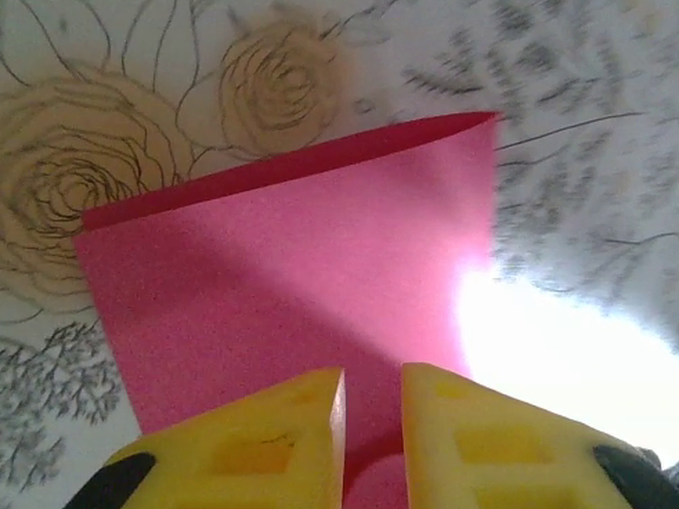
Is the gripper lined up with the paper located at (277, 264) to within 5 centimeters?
yep
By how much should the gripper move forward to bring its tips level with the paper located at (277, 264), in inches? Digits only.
1.1
